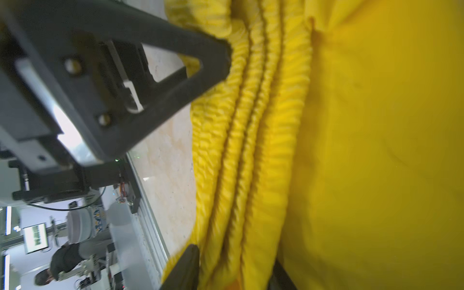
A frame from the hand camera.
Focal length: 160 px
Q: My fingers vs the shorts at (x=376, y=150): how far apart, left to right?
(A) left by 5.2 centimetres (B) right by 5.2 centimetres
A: (B)
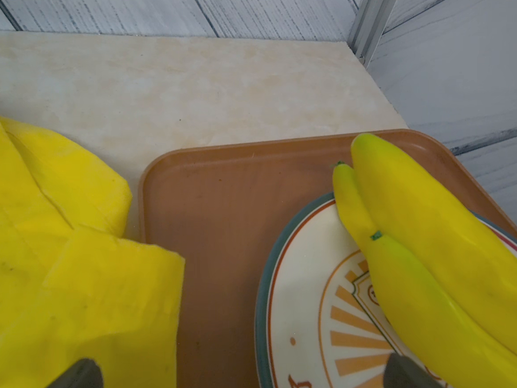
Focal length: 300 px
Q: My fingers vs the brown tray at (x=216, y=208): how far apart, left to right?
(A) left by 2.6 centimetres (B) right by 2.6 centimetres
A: (A)
